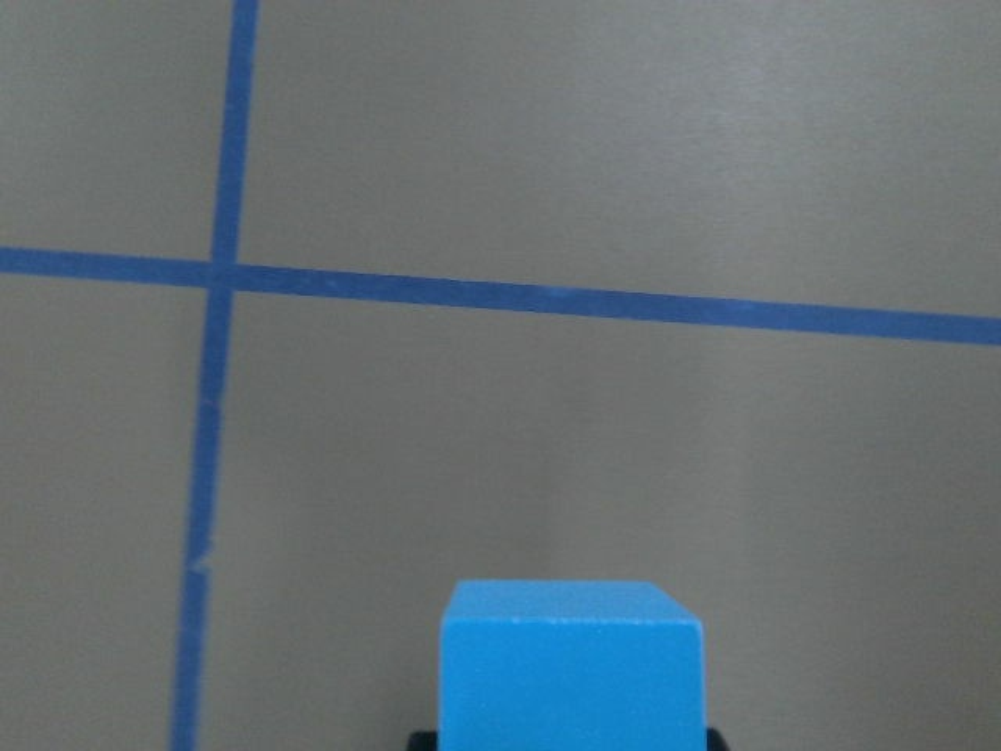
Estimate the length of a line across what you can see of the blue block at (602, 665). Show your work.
True size ≈ 5.1 cm
Endpoints: (440, 665), (704, 665)
Size in the image = 704 - 440 = 264 px
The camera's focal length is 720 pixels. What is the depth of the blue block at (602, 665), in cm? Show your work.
Distance from the camera = focal length * true size / size in the image = 720 * 5.1 / 264 = 13.9 cm
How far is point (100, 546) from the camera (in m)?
0.260
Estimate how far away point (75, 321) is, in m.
0.268
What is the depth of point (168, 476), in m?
0.262
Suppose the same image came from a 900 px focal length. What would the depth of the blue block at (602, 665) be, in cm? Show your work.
Distance from the camera = focal length * true size / size in the image = 900 * 5.1 / 264 = 17.4 cm
